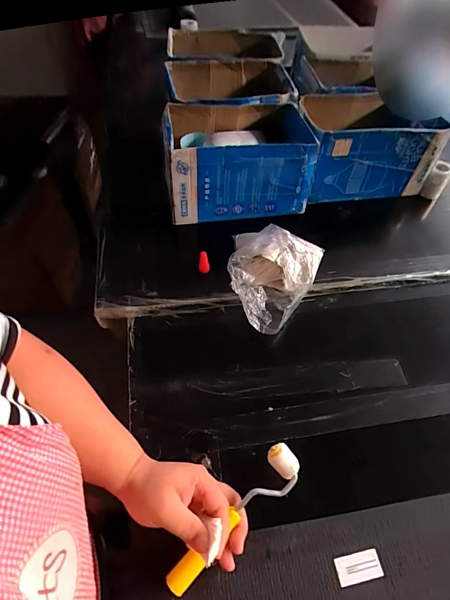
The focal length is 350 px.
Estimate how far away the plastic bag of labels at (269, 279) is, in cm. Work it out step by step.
Opposite edges: (302, 238), (255, 329)
Actual size ≈ 17.3 cm
Size in pixels = √((302 - 255)² + (329 - 238)²) = 102 px
Depth = focal length × actual size / size in pixels = 350 × 17.3 / 102 = 59.4 cm
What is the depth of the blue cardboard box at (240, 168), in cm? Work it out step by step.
Opposite edges: (165, 160), (317, 159)
Actual size ≈ 30.5 cm
Size in pixels = √((317 - 165)² + (160 - 159)²) = 152 px
Depth = focal length × actual size / size in pixels = 350 × 30.5 / 152 = 70.2 cm
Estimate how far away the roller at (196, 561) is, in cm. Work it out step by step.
Opposite edges: (293, 452), (176, 597)
Actual size ≈ 19.8 cm
Size in pixels = √((293 - 176)² + (597 - 452)²) = 186 px
Depth = focal length × actual size / size in pixels = 350 × 19.8 / 186 = 37.3 cm
